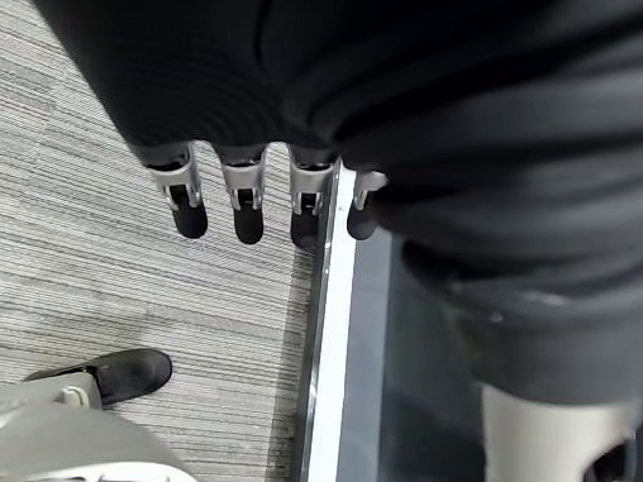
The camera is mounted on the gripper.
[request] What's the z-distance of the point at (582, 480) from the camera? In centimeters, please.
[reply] Approx. 8.7 cm
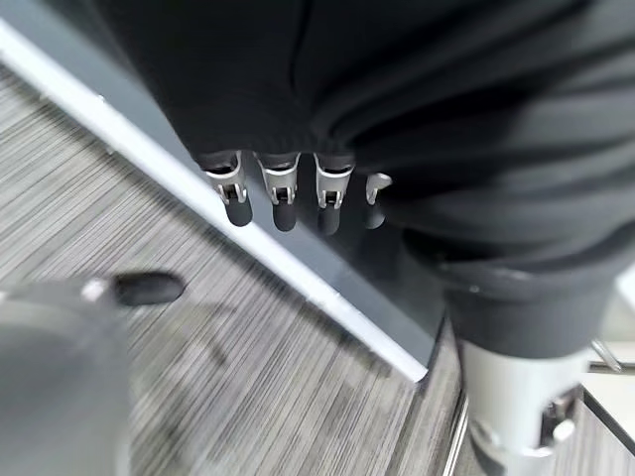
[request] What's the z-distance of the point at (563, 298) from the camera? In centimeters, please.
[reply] Approx. 6.0 cm
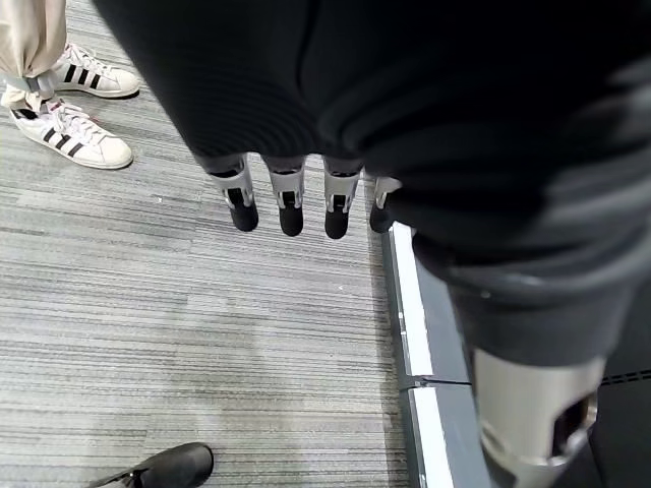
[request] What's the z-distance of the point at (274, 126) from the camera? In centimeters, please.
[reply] Approx. 7.7 cm
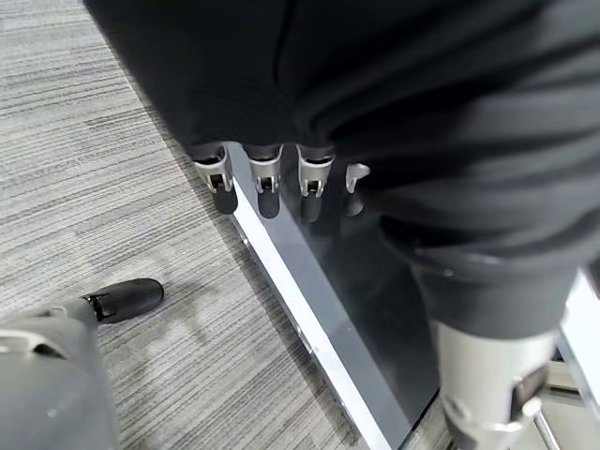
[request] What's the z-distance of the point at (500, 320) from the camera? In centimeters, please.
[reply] Approx. 6.2 cm
